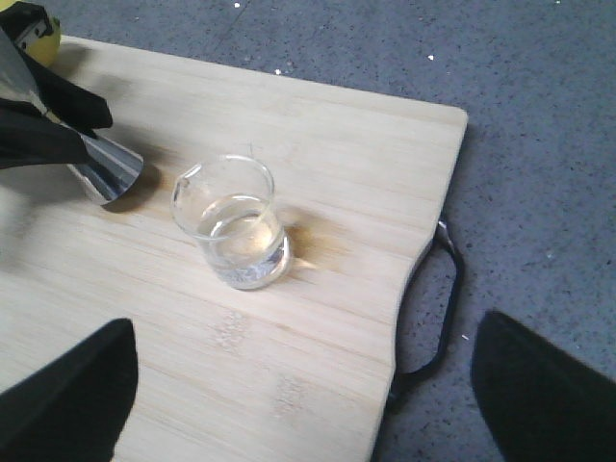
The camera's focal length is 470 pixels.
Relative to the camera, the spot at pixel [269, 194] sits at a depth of 8.6 inches.
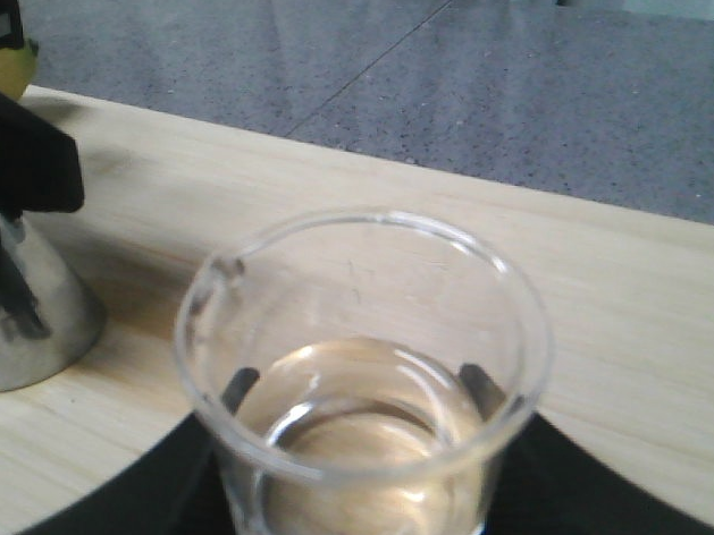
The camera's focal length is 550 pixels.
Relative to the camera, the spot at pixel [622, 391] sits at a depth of 5.4 inches.
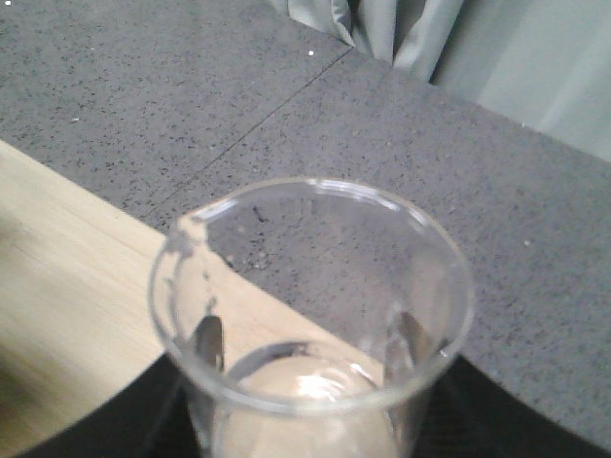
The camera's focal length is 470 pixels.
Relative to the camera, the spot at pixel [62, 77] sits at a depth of 14.1 inches.
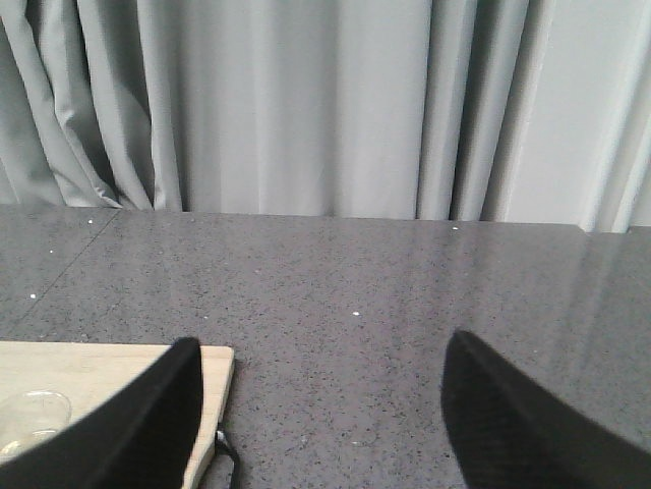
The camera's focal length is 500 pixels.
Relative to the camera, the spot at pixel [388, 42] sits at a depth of 24.9 inches.
